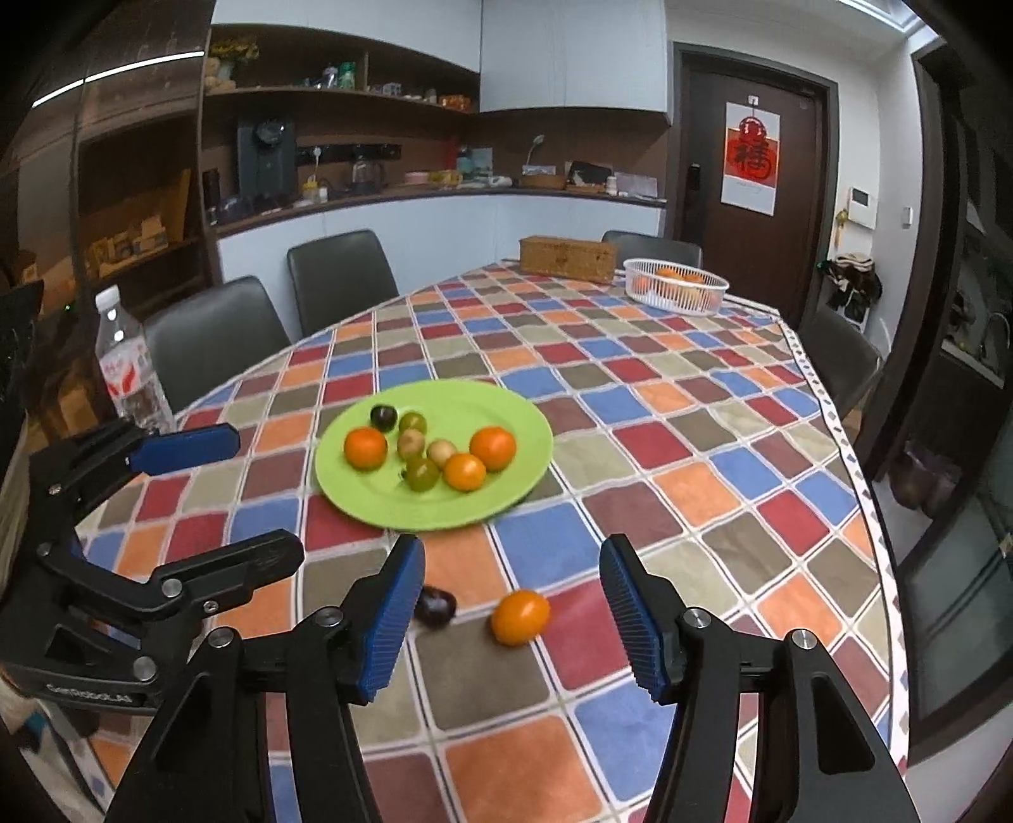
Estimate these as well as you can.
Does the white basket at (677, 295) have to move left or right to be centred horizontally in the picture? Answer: left
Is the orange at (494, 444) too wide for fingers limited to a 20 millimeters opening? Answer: yes
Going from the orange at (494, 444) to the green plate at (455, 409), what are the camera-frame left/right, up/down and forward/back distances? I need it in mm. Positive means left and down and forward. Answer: 45, -34, 91
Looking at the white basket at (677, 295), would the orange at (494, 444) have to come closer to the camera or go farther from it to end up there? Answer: farther
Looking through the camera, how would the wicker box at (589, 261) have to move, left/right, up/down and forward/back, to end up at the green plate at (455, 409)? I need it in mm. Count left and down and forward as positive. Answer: 256, 419, -507
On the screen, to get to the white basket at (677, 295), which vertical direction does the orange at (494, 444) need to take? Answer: up
